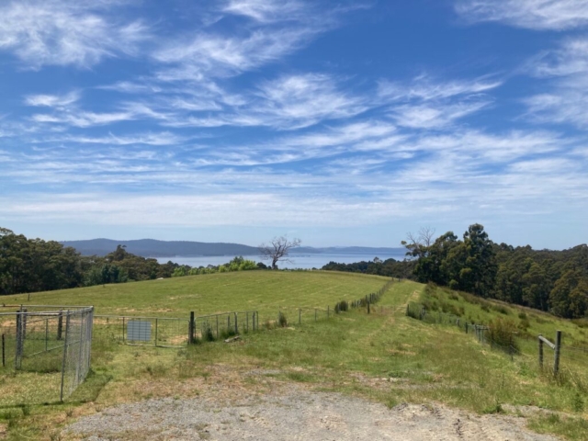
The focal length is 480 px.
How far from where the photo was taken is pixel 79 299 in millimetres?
47812

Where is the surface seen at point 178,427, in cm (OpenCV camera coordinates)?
(-230, 413, 955)

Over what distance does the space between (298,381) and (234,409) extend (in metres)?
3.70

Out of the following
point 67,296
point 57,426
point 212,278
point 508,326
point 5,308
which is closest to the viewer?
point 57,426

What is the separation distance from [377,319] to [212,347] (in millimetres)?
18259

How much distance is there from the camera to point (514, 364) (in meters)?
16.6

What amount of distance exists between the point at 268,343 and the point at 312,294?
124 feet

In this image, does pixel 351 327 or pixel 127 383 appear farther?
pixel 351 327

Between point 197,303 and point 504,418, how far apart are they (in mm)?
39020

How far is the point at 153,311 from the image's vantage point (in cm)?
3872

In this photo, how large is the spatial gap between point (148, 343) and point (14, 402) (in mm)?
10519

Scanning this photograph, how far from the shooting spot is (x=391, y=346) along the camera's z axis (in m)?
22.6

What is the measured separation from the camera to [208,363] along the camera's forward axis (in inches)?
674

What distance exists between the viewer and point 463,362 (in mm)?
17344

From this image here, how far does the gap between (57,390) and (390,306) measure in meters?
37.6

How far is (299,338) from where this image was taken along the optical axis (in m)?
23.8

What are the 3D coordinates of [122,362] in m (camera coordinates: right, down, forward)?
(-5.99, 4.97, 16.77)

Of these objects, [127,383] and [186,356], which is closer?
[127,383]

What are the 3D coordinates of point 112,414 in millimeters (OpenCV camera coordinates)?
(-3932, 4210, 10383)

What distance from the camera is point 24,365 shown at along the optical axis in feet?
48.3

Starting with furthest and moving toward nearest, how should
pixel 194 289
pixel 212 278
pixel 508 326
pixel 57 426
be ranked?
pixel 212 278, pixel 194 289, pixel 508 326, pixel 57 426

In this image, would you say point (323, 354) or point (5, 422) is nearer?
point (5, 422)

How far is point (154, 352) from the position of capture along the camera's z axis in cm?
1925
